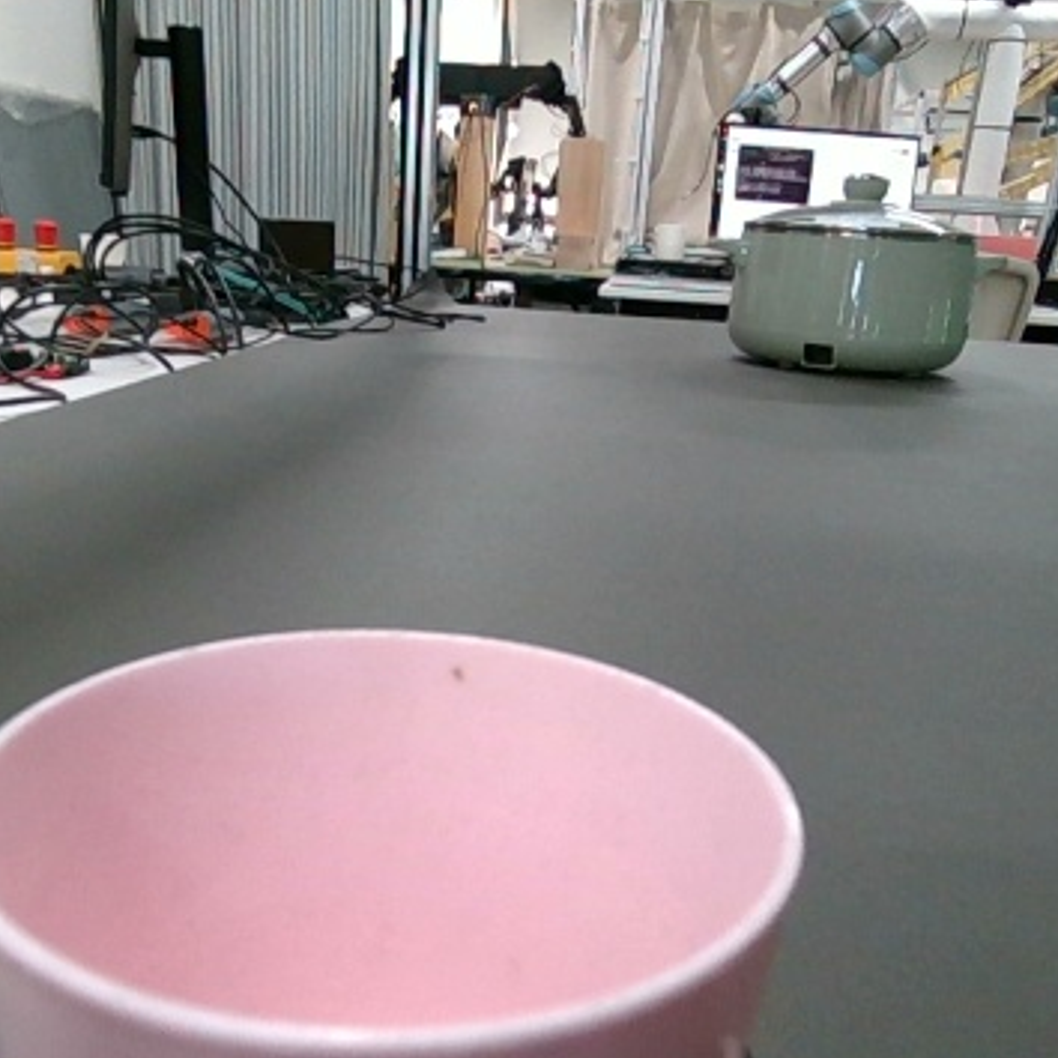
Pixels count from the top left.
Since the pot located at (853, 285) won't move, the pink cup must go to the right in the image to meet it.
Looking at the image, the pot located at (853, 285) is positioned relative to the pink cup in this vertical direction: up.
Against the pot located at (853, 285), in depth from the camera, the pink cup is closer.
